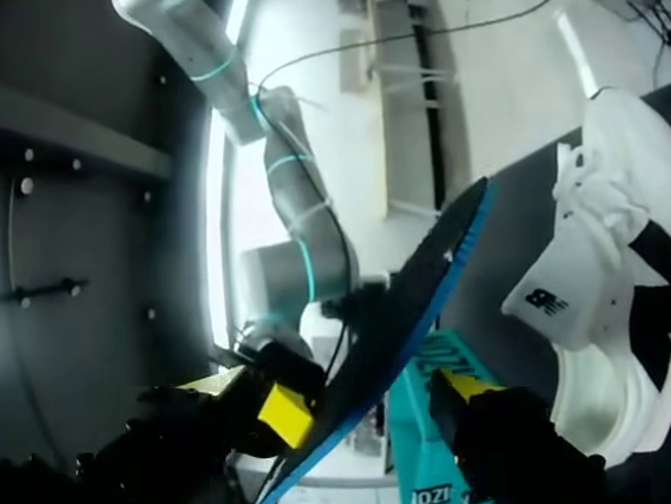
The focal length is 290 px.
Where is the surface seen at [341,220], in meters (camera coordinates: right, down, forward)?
(0.058, -0.327, 3.066)

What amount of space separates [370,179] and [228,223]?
1.67 m

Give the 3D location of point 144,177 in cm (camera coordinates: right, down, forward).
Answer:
(-198.2, -78.0, 250.1)

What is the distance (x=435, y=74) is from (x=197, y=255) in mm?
3190

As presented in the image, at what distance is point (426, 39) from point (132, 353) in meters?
4.94

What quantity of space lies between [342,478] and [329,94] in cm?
446.4

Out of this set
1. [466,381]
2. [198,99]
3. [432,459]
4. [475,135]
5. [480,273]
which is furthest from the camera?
[198,99]

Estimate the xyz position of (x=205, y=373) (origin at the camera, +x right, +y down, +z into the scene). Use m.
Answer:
(-1.557, 1.425, 3.023)

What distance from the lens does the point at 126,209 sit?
2381mm

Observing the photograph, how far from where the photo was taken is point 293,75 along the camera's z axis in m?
3.10

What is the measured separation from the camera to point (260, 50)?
123.15 inches

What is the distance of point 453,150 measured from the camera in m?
2.61

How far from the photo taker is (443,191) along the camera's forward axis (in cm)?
300.2

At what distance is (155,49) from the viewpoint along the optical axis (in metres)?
2.35

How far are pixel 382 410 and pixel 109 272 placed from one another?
3121mm

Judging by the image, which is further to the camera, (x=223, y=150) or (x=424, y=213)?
(x=223, y=150)

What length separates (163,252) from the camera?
115.98 inches

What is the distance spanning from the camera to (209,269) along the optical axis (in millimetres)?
2793

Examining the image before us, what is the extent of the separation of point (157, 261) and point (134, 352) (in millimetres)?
1061

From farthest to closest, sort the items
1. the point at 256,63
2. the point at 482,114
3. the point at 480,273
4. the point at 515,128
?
the point at 256,63, the point at 482,114, the point at 515,128, the point at 480,273

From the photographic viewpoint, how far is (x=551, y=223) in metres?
0.28

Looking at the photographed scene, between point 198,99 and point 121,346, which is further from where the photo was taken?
point 198,99

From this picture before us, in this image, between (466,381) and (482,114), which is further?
(482,114)
